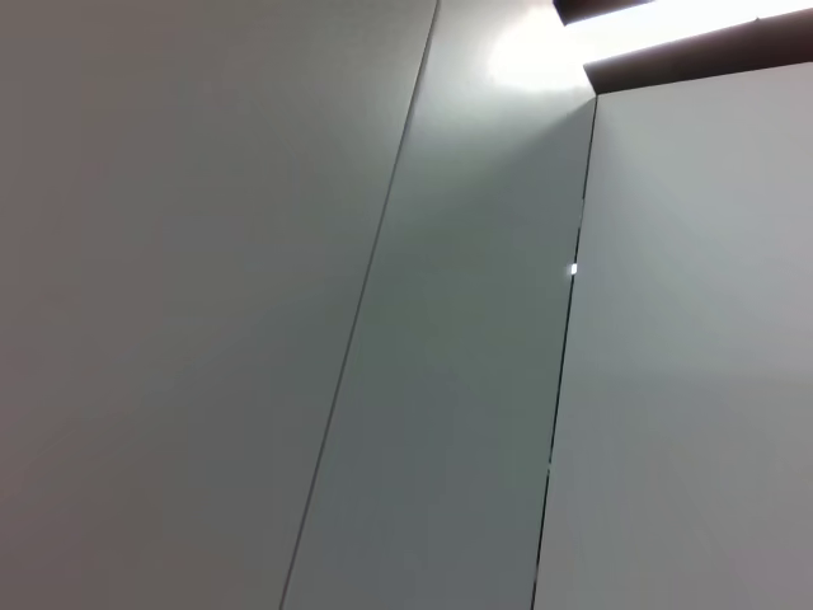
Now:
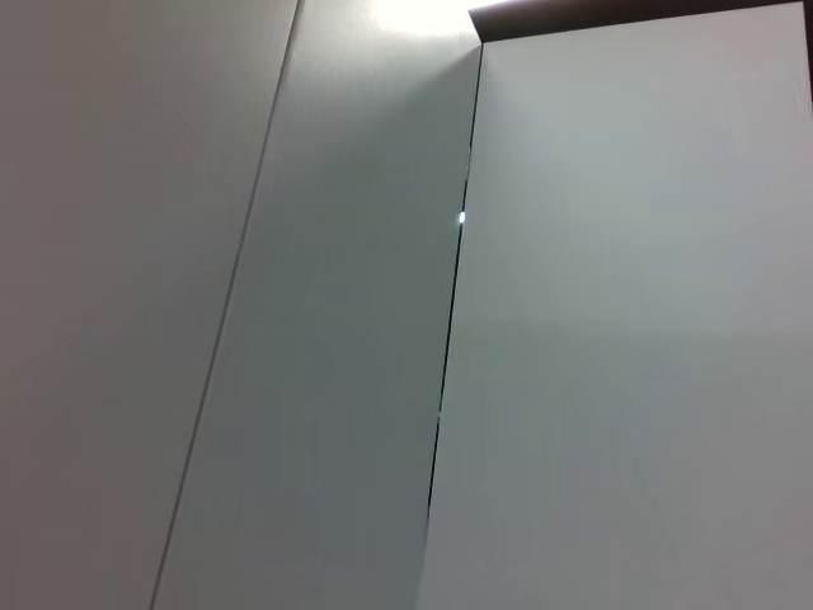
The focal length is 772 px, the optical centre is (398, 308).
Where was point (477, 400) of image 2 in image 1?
[587, 443]
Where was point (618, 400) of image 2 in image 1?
[735, 448]
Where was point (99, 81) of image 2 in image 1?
[252, 138]
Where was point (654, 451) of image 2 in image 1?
[773, 501]
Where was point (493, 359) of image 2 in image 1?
[605, 402]
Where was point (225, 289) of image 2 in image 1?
[350, 320]
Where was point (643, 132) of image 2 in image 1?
[761, 179]
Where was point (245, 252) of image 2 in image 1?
[368, 288]
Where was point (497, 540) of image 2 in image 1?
[607, 585]
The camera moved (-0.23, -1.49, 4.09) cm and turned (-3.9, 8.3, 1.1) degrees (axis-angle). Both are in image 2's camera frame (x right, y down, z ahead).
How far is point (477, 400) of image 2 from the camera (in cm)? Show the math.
Same point in image 1: (587, 443)
Lens distortion: small
Without the rotation = (587, 443) rotated by (3.9, -8.3, -1.1) degrees = (472, 384)
Shift in y = 384 - 400 = -16 px
Pixels from centre = 384 - 308 = 76 px
Depth = (focal length * move down - pixels from centre * move ahead) / shift = (772 * (-1.49) - 76 * 4.09) / (-16) = (-1150.28 - 310.84) / (-16) = -1461.12 / (-16) = 91.3 cm
